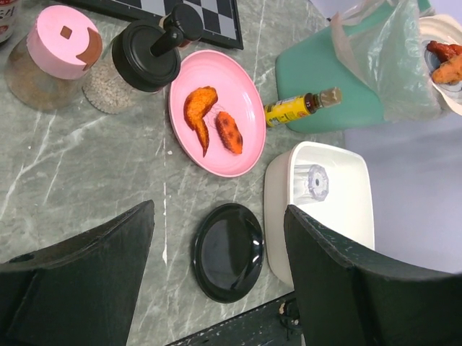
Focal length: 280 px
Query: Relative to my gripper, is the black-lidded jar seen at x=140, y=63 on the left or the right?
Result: Left.
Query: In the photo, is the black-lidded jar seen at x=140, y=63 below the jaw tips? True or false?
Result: False.
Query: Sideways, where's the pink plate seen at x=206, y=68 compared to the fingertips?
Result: Left 1.4 inches.
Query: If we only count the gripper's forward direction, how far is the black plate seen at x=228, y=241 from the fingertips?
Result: About 4.8 inches.
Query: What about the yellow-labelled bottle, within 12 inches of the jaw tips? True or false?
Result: False.
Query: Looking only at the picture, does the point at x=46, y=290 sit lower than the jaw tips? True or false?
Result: True.
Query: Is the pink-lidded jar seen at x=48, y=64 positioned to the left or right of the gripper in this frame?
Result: Left.
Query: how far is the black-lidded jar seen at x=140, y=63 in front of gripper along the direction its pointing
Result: About 6.3 inches.
